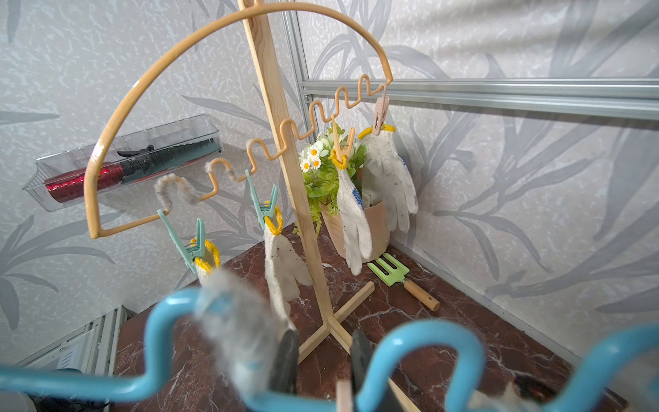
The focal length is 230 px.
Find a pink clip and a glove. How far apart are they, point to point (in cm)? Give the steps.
Pink clip: at (383, 102), depth ≈ 38.2 cm
Glove: at (388, 185), depth ≈ 45.9 cm
Difference in the image plane ≈ 12.5 cm
Depth difference = 45.9 - 38.2 = 7.7 cm
Straight-line distance = √(difference in the image plane² + depth difference²) = √(12.5² + 7.7²) = 14.7 cm
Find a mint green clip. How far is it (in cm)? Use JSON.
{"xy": [264, 209], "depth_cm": 29.0}
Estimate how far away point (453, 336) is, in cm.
5.5
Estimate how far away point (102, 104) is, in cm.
51.0
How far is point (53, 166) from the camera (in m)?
0.497
